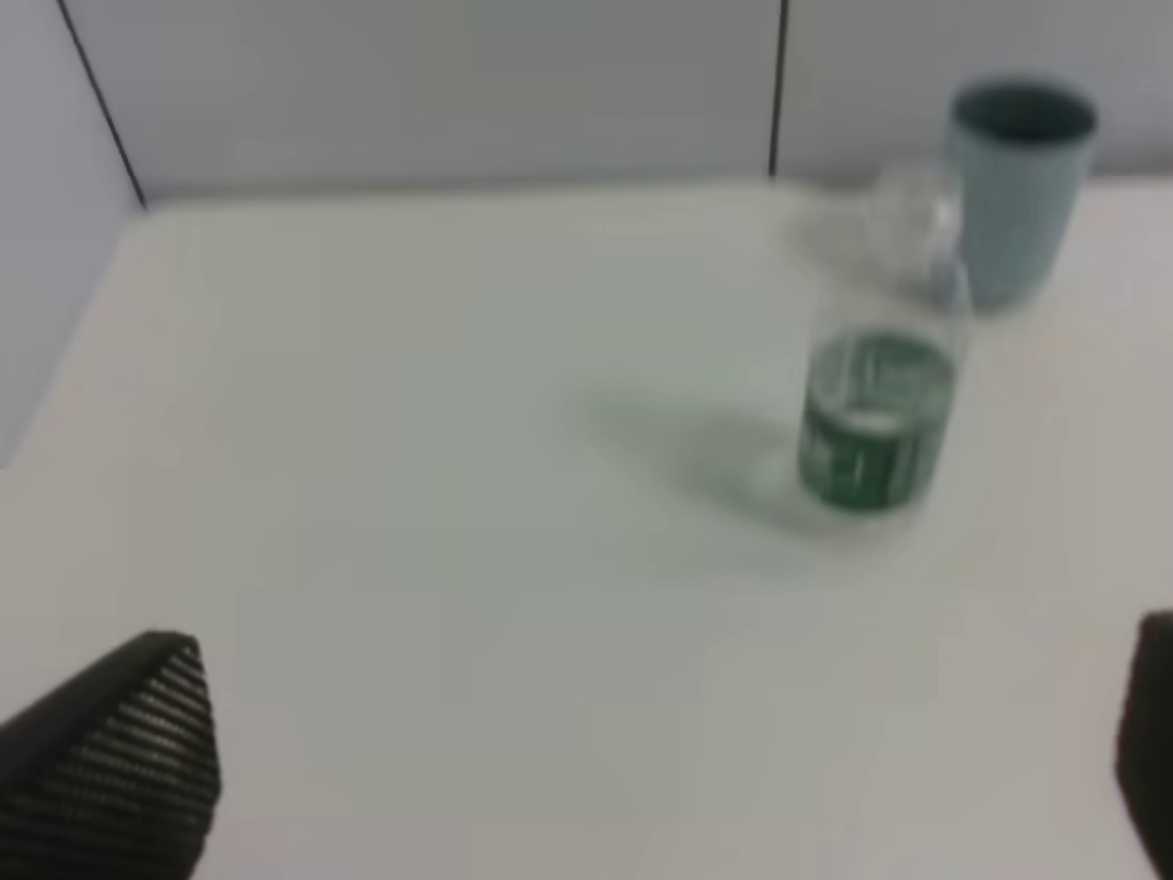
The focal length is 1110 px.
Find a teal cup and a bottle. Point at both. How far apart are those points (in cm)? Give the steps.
Teal cup: at (1021, 178), depth ≈ 52.8 cm
Bottle: at (880, 413), depth ≈ 40.5 cm
Difference in the image plane ≈ 14.9 cm
Depth difference = 52.8 - 40.5 = 12.3 cm
Straight-line distance = √(difference in the image plane² + depth difference²) = √(14.9² + 12.3²) = 19.3 cm
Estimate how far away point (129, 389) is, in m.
0.551
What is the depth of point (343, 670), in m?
0.410
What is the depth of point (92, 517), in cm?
48.1
